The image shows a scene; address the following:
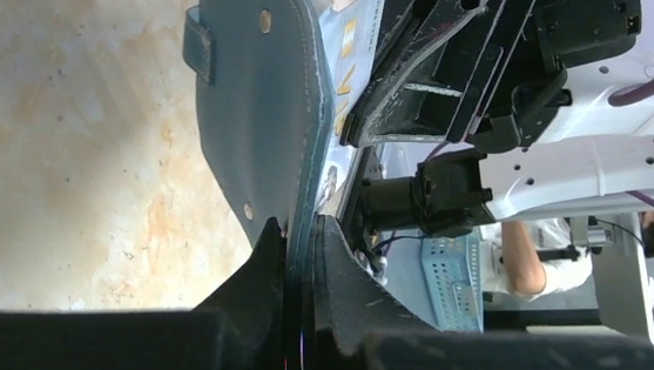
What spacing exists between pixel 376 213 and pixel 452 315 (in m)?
0.48

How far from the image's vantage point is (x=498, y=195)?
0.52 meters

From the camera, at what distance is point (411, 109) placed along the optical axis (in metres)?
0.23

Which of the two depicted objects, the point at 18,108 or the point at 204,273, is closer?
the point at 18,108

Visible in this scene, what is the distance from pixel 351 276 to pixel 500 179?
17.99 inches

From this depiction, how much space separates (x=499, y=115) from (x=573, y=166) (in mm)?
191

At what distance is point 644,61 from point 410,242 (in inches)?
22.92

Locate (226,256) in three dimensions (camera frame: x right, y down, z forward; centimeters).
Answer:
(-6.5, 4.5, 32.3)

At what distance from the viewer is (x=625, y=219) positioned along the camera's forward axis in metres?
1.08

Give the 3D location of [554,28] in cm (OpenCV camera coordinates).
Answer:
(13.2, -9.1, 29.5)

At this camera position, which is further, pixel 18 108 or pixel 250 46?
pixel 18 108

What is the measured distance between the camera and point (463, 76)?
0.767 feet

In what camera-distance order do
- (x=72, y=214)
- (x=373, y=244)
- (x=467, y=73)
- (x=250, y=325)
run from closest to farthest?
(x=250, y=325) < (x=72, y=214) < (x=467, y=73) < (x=373, y=244)

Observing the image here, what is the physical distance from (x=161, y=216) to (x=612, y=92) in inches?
12.20

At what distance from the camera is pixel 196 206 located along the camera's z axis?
0.973ft

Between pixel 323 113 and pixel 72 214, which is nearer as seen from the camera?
pixel 323 113

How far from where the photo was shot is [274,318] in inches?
3.12

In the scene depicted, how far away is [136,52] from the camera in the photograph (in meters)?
0.26

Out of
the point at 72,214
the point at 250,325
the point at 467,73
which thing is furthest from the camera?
the point at 467,73

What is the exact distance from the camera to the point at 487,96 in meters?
0.25

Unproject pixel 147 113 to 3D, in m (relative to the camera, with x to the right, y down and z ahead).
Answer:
(-0.094, -0.037, 0.259)

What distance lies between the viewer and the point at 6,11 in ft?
0.61
